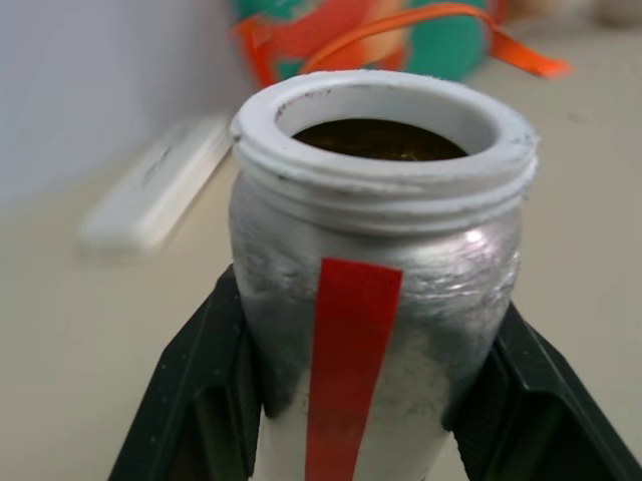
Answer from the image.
depth reading for the open jar at <376, 272>	5 cm
the point at <289, 92> z distance from camera	6 cm
viewer distance to the point at <328, 57>	32 cm
depth at the point at <397, 400>	6 cm
distance the open jar at <376, 272> to the point at <458, 94>	3 cm
straight-line distance the point at <397, 400> to the point at <370, 202>	3 cm
the point at <407, 107> depth from viewpoint	7 cm
